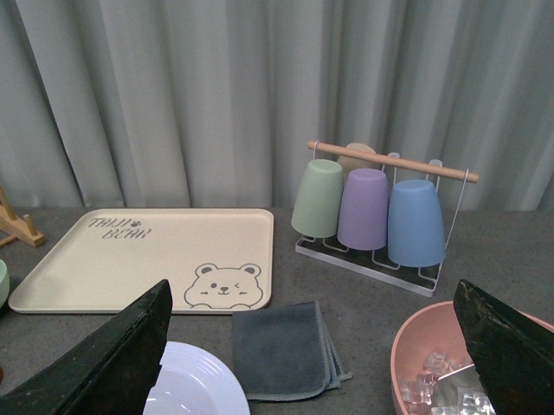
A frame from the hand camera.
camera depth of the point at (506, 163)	70.1cm
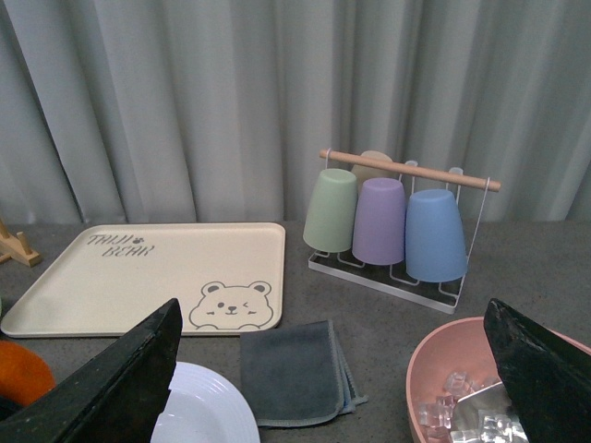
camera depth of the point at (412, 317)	50.7cm
